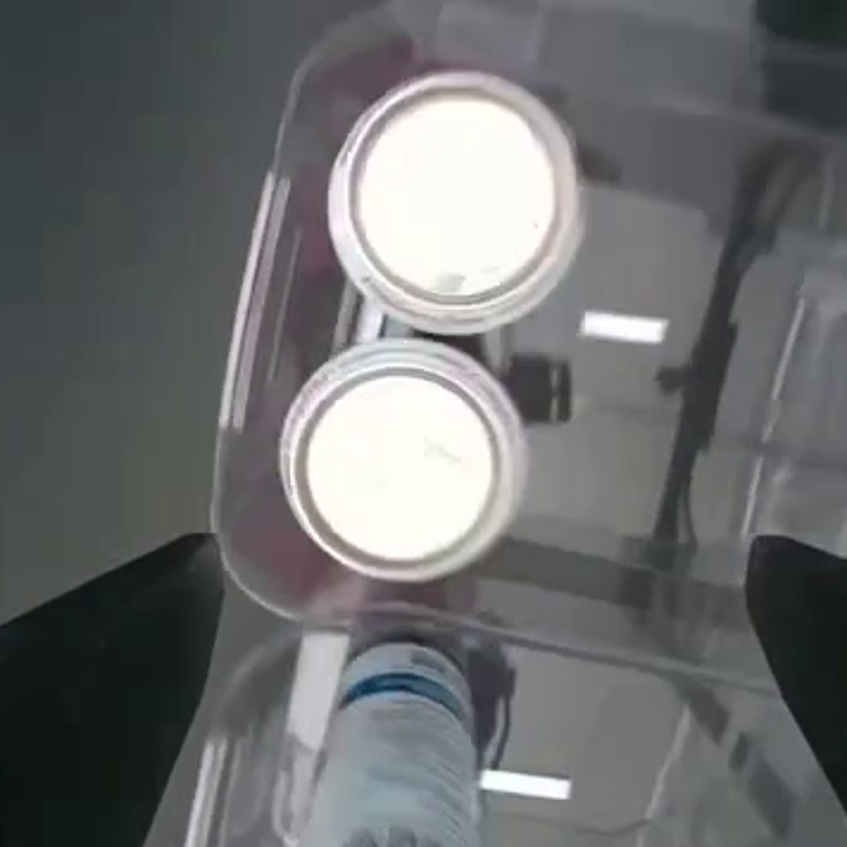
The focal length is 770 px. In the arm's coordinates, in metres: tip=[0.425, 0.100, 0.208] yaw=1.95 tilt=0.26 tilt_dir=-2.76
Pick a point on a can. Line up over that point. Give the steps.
Can: pixel (453, 179)
Spot straight below the gripper: (472, 480)
Gap right in the image ≈ -0.005 m
Gap up in the image ≈ 0.073 m
Image right, in the arm's axes = (cos(yaw), sin(yaw)) = (cos(1.95), sin(1.95)) = (-0.370, 0.929)
Image up, in the arm's axes = (-sin(yaw), cos(yaw)) = (-0.929, -0.370)
Move = gap right · image right + gap up · image up = -0.005 · (-0.370, 0.929) + 0.073 · (-0.929, -0.370) = (-0.066, -0.032) m
Goal = tip + move = (0.425, 0.100) + (-0.066, -0.032) = (0.359, 0.068) m
Length of the move = √((-0.066)² + (-0.032)²) = 0.073 m
Lined up to begin with (within 0.02 m)? 0.073 ≥ 0.02, so no
